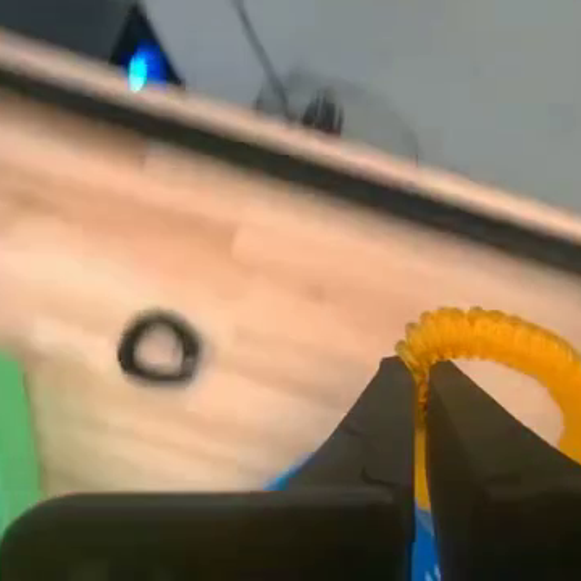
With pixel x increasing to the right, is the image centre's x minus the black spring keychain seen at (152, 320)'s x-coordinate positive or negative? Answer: positive
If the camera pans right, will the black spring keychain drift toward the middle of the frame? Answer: no
